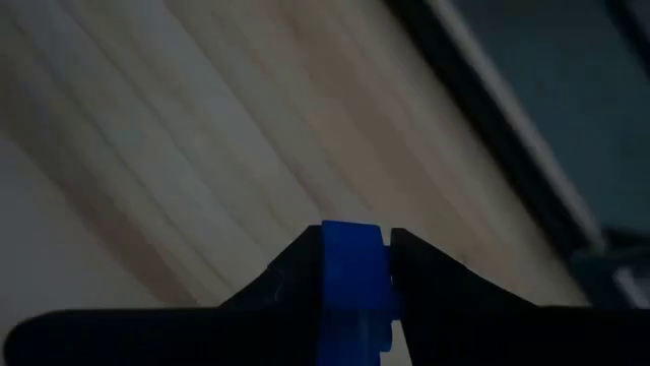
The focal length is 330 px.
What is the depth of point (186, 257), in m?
0.244
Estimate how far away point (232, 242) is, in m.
0.246
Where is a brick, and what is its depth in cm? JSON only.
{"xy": [353, 290], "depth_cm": 8.7}
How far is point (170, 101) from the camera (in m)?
0.237
